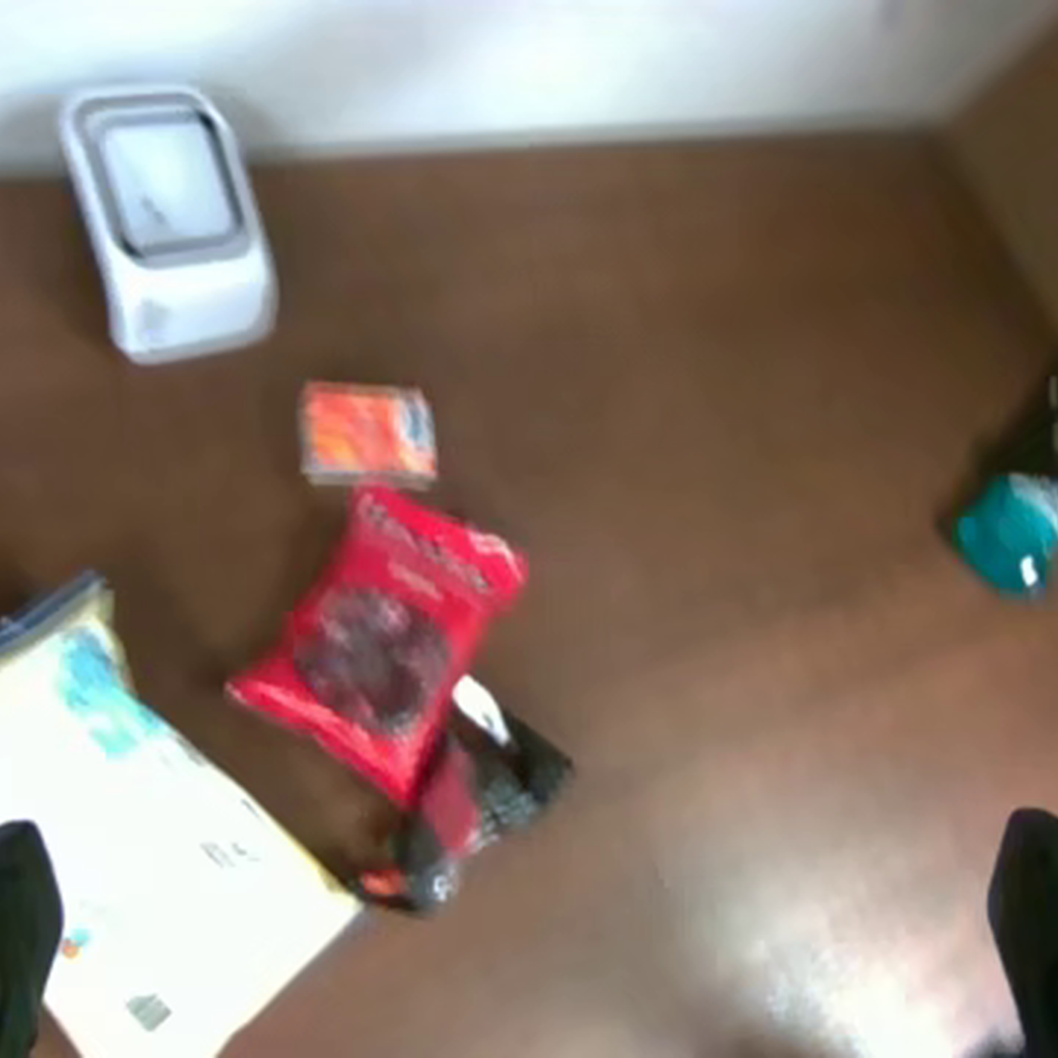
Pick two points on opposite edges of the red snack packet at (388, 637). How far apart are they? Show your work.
Physical size ≈ 14.8 cm
Endpoints: (321, 742), (460, 525)
Size in pixels = sqrt((460 - 321)^2 + (742 - 525)^2) = 258 px
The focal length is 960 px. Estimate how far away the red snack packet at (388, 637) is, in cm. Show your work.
Depth = focal length * physical size / size in pixels = 960 * 14.8 / 258 = 55.1 cm
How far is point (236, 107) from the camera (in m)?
0.605
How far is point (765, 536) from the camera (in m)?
0.702
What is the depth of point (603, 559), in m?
0.638
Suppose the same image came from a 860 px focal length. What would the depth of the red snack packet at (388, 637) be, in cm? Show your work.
Depth = focal length * physical size / size in pixels = 860 * 14.8 / 258 = 49.3 cm
